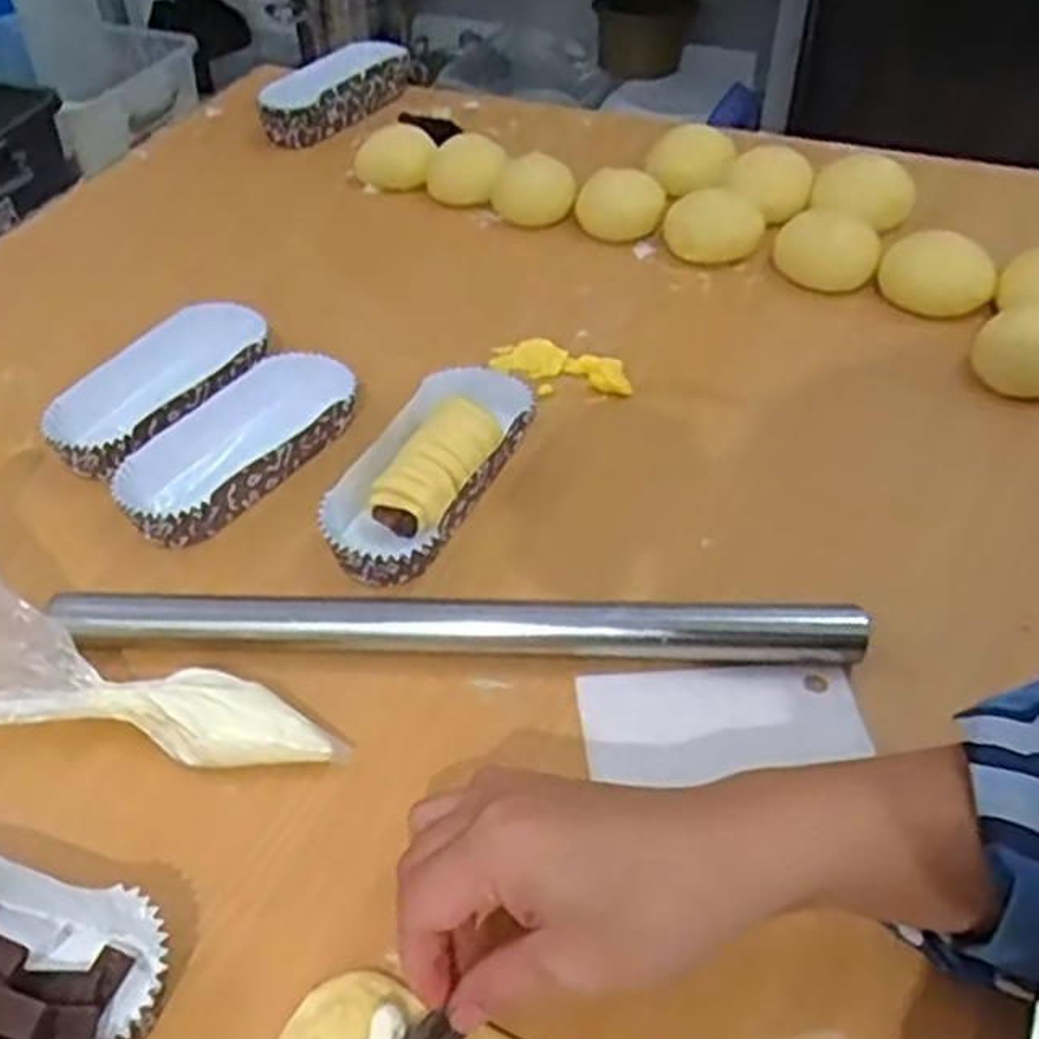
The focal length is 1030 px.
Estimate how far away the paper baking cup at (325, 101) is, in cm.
84.8
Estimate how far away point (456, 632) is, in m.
0.44
